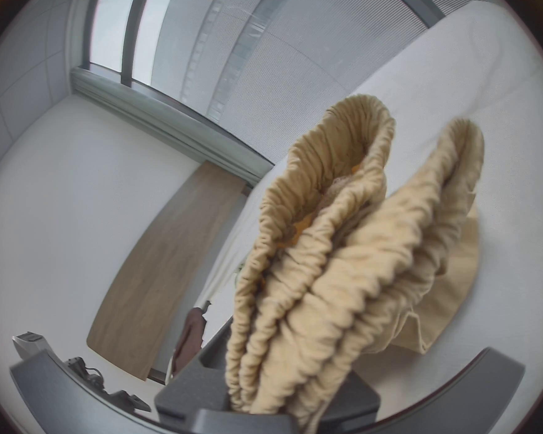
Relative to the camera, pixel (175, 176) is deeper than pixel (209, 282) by 33.2cm.
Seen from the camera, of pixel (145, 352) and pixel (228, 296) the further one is pixel (145, 352).
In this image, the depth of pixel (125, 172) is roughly 88.6cm.
